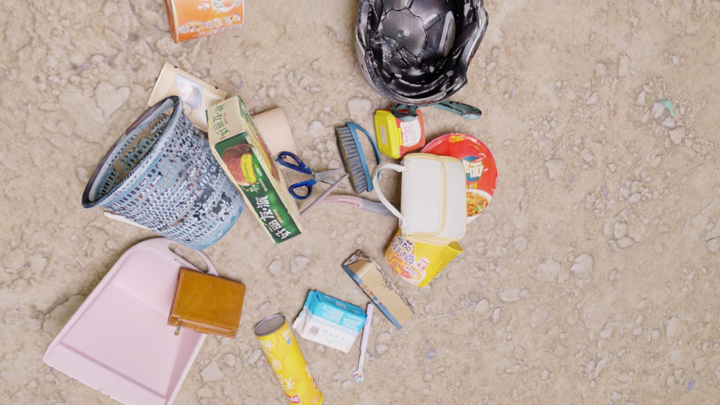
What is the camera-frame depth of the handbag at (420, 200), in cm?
94.6
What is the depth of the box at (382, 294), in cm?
107.2
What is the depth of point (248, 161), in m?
0.827
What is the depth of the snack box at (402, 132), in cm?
99.8
